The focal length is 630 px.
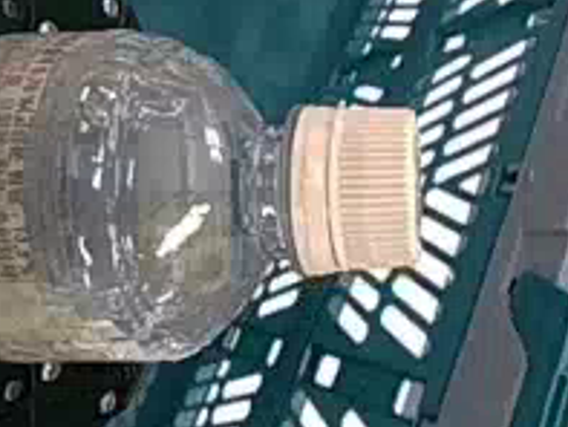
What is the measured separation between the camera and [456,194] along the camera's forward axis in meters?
0.246

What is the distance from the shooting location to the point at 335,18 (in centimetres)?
42.2

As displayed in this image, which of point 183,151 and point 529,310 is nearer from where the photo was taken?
point 183,151

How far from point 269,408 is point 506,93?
172 millimetres

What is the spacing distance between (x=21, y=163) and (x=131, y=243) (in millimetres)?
26

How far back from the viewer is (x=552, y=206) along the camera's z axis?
0.656 feet

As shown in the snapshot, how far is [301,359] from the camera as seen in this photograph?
284 millimetres

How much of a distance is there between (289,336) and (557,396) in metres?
0.146

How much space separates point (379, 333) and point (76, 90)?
0.157 metres

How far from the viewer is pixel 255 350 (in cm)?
32.2

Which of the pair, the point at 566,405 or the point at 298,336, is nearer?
the point at 566,405

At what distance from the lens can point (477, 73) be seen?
0.277 meters

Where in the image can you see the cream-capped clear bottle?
[142,194]

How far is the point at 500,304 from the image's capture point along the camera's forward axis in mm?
200

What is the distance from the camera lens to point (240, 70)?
38.5 centimetres

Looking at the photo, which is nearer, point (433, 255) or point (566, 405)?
point (566, 405)

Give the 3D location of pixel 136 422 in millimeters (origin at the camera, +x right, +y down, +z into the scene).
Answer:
(-76, 112, 354)

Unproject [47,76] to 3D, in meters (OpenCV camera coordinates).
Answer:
(-0.046, -0.028, 0.134)
